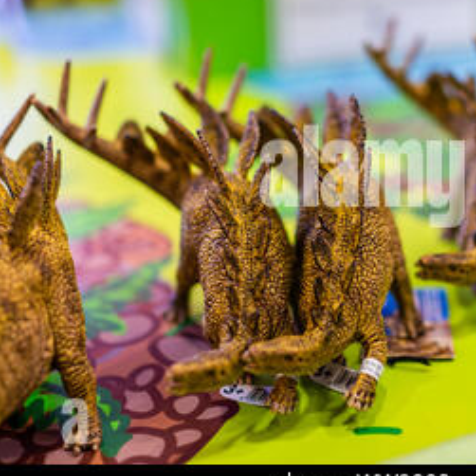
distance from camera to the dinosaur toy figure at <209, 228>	35.5 cm
